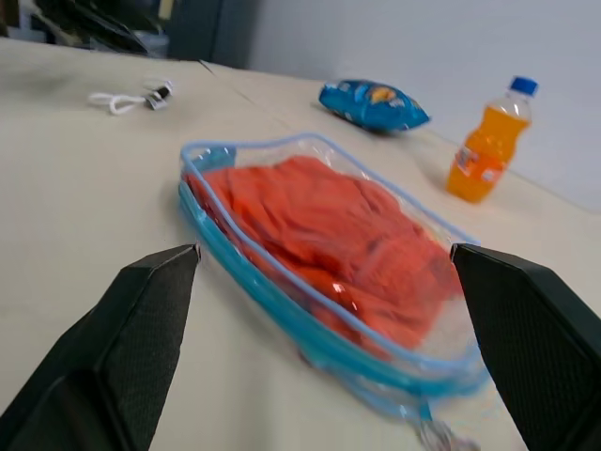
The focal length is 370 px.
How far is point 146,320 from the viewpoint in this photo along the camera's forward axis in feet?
0.22

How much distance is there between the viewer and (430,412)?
0.654 ft

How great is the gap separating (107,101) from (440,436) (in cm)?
46.0

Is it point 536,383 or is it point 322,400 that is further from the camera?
point 322,400

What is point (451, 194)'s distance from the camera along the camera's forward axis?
521 mm

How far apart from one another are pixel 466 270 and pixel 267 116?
1.730ft

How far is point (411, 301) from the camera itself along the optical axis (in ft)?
0.79

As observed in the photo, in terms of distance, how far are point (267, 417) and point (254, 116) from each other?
0.46m

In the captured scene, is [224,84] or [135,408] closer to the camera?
[135,408]

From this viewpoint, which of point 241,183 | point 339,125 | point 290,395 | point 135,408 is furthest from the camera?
point 339,125

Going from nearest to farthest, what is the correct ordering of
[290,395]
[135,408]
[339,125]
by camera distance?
[135,408], [290,395], [339,125]

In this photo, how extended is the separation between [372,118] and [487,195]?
0.738 feet

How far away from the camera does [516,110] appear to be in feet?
1.55

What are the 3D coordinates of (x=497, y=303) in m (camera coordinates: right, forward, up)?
(0.044, 0.080, -0.017)

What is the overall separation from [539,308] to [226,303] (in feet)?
0.62

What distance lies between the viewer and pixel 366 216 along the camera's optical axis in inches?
11.59

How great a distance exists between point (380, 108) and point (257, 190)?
0.40 metres

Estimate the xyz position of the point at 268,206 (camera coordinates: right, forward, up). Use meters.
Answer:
(-0.022, 0.283, 0.014)

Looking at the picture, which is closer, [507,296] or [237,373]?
[507,296]

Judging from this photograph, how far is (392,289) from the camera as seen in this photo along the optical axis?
0.23 metres

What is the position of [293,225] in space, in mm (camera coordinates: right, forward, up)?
(-2, 268, -1)

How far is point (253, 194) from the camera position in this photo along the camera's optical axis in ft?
0.96

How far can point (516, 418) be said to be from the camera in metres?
0.07
